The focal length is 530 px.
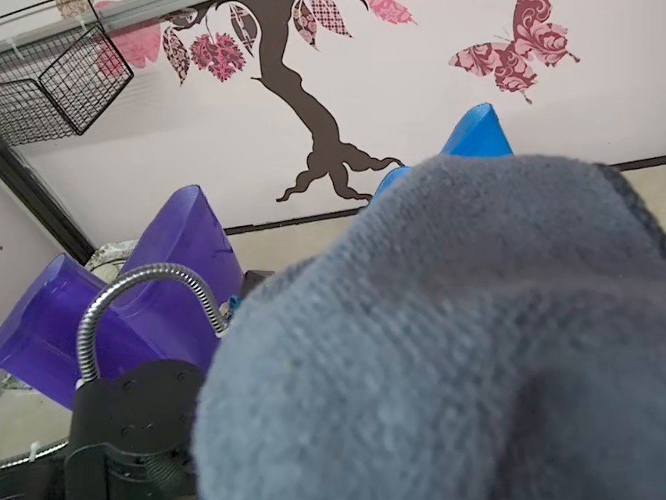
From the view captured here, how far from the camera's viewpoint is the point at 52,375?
609mm

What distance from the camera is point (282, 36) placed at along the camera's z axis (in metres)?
0.793

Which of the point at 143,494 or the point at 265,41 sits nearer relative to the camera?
the point at 143,494

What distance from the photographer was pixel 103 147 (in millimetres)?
1022

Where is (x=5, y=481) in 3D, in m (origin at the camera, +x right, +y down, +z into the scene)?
(-0.180, 0.117, 0.347)

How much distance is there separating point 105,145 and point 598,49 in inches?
34.22

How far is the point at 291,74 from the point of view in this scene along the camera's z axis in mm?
835

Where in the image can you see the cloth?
(566,400)

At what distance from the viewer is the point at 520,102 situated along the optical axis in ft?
2.559

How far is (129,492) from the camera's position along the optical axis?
0.298 m

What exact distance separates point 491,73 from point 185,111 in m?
0.524

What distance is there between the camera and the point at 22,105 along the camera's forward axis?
87.4 centimetres

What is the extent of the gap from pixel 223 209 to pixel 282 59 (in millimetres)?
339

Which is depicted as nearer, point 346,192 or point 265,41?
point 265,41

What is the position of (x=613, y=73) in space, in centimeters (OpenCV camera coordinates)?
(42.4, -24.7, 71.8)

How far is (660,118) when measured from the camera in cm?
74.3

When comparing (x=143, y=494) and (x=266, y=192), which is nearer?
(x=143, y=494)

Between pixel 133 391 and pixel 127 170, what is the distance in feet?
2.654
